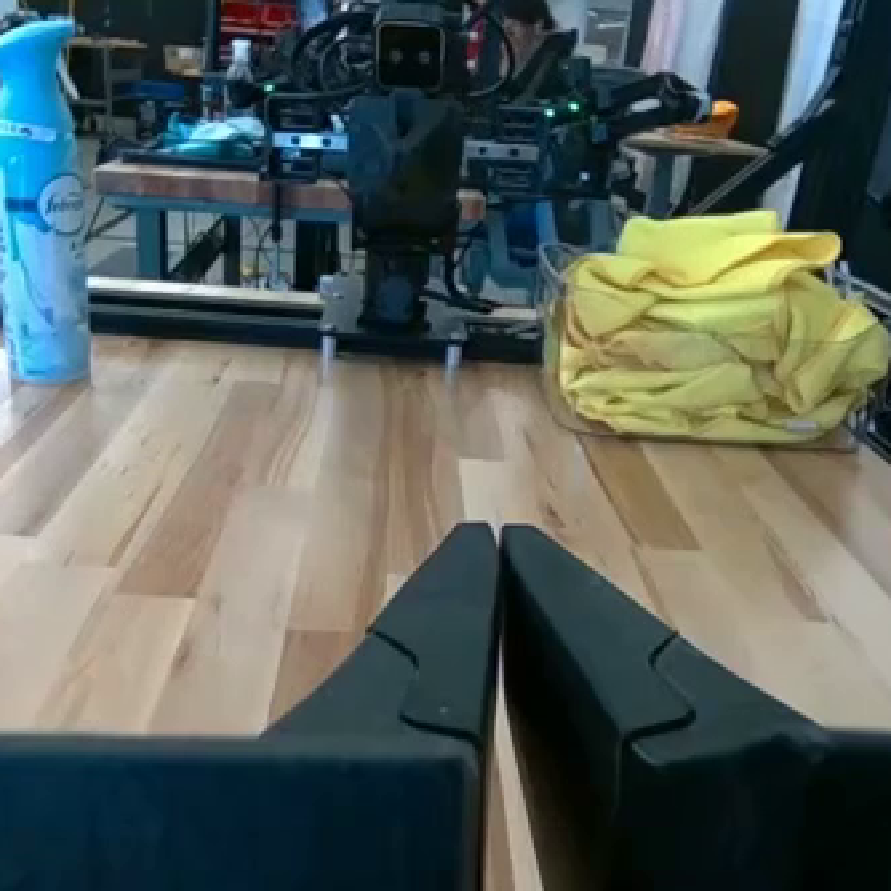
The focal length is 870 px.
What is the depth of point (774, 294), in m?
0.587
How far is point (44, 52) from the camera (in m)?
0.549
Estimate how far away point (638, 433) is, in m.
0.625
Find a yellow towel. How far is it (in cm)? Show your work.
Position in the image: (718, 348)
Endpoints: (558, 326), (881, 326)
Apparent size = 881 - 558 = 323 px
Actual size ≈ 22.3 cm
Distance = focal length × actual size / apparent size = 870 × 22.3 / 323 = 60.1 cm
